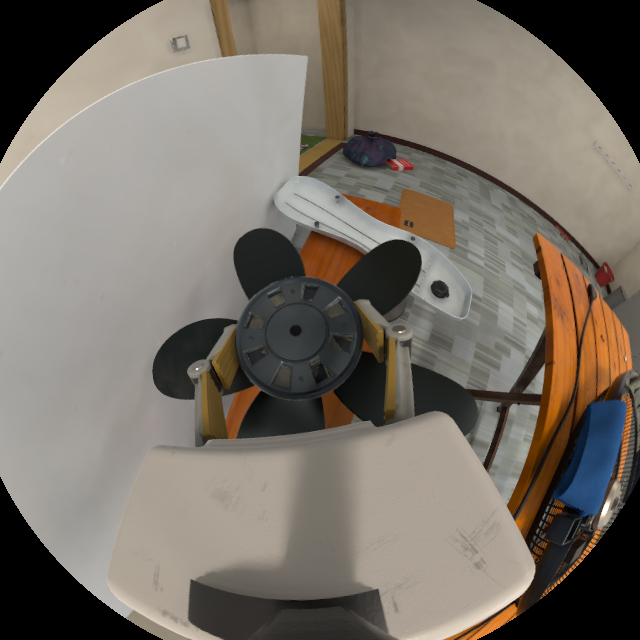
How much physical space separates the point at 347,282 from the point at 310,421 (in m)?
0.153

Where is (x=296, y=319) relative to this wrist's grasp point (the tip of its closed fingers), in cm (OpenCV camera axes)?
(0.0, -1.0, -0.9)

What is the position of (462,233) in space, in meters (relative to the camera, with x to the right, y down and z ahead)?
(0.999, -0.606, 1.190)

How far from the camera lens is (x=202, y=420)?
79mm

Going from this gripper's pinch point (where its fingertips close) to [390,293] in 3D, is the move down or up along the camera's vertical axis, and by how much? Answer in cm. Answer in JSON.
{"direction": "up", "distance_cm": 3.6}

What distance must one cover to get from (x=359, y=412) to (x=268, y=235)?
230mm

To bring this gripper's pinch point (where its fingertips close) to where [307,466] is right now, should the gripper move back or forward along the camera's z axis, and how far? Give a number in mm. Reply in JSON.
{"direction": "back", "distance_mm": 130}

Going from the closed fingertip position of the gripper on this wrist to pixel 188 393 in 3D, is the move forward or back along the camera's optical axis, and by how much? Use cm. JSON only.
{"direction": "forward", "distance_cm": 2.8}

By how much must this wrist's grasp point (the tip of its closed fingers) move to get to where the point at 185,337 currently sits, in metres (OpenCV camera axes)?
(-0.128, 0.009, 0.030)

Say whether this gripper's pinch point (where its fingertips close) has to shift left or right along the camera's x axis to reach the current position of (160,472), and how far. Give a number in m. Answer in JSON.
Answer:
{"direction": "left", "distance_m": 0.027}

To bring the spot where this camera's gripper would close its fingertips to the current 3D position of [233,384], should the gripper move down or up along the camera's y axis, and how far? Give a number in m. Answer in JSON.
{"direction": "down", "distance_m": 0.056}

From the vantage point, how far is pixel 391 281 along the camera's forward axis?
218mm

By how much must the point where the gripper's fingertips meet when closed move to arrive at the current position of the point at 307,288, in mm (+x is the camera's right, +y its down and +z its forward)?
(7, -37, 11)

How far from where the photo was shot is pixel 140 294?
0.773ft

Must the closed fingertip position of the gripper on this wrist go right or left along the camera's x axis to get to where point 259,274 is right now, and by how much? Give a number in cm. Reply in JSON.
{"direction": "left", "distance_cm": 5.4}

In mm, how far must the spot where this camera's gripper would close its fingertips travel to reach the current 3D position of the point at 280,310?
22

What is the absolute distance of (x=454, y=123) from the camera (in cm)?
124.6

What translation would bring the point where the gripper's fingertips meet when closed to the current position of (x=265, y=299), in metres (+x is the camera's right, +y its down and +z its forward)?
(-0.027, -0.027, 0.003)

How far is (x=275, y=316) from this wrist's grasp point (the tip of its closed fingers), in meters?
0.022

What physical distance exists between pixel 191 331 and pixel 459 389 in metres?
0.289
